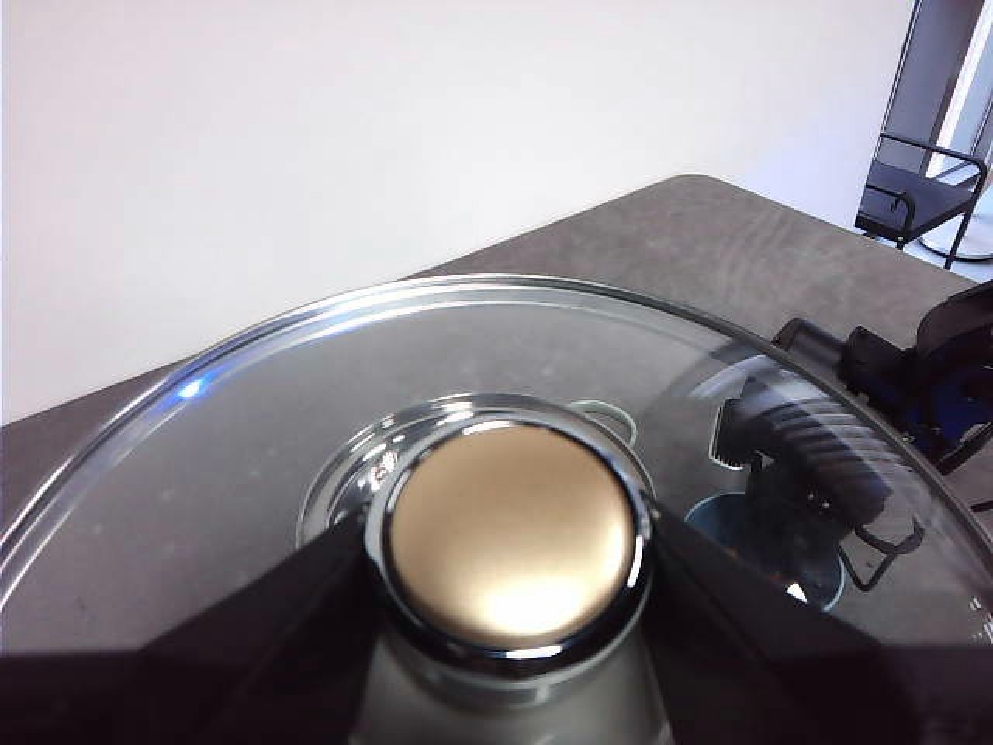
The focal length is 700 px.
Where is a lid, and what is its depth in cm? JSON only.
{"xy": [228, 464], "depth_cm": 18.3}
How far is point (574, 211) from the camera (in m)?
1.170
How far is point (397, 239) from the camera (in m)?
0.979
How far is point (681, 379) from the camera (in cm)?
20.2
